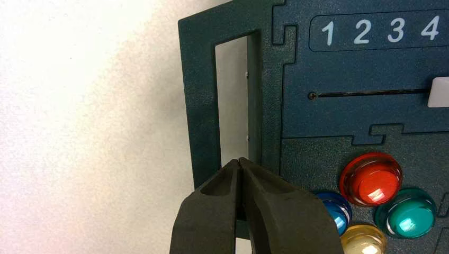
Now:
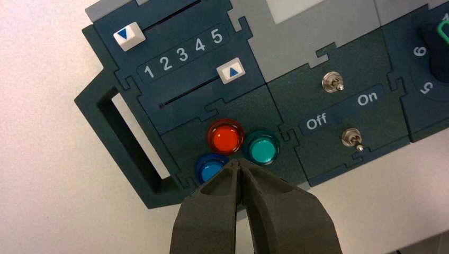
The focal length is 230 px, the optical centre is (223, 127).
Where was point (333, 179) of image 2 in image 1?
out of view
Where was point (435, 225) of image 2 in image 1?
out of view
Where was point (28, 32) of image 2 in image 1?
[18, 244]
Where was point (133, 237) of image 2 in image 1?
out of view
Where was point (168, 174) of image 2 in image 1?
out of view
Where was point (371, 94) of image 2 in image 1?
out of view
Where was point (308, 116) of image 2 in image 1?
out of view
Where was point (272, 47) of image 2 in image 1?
out of view
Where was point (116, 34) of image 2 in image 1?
out of view
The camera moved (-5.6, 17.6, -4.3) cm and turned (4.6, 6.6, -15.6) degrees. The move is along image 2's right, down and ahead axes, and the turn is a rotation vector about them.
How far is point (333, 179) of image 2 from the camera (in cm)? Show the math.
Match in image 1: out of view, so can't triangulate
Depth: about 30.8 cm
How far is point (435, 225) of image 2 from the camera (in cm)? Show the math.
Match in image 1: out of view, so can't triangulate
Depth: about 33.5 cm
